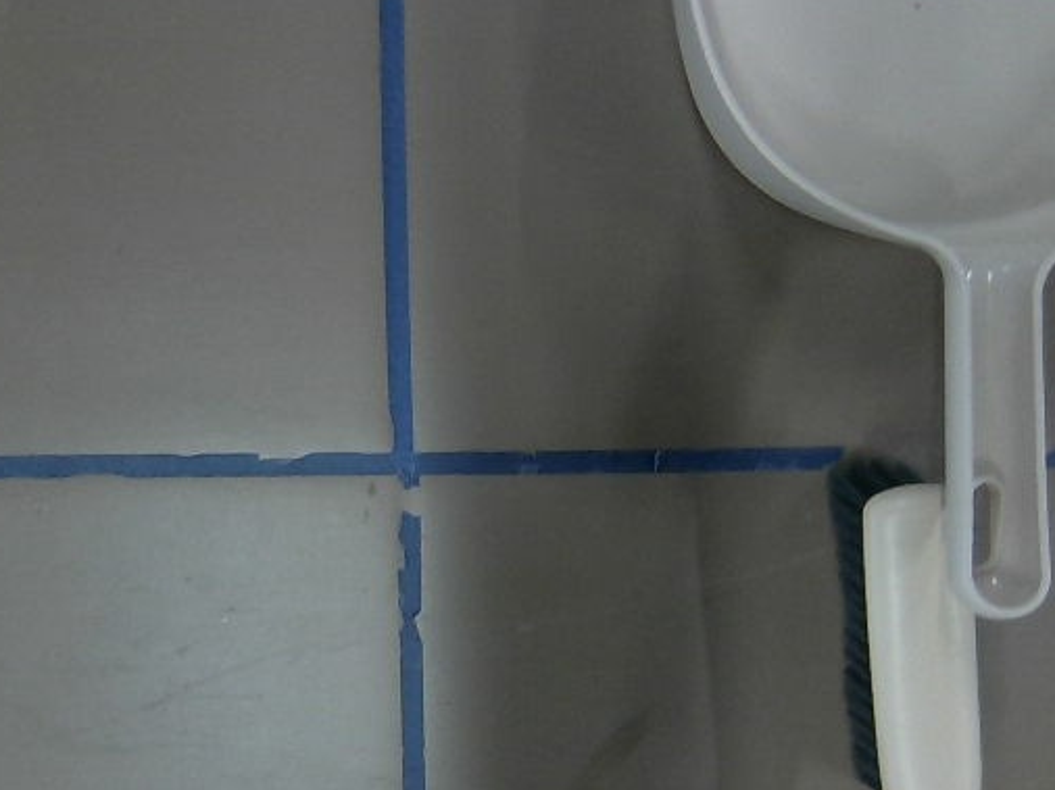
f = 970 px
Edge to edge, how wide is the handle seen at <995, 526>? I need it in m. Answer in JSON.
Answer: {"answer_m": 0.032}
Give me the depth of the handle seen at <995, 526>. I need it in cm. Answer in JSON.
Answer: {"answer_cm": 32.9}
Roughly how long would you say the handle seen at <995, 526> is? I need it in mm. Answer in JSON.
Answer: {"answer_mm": 123}
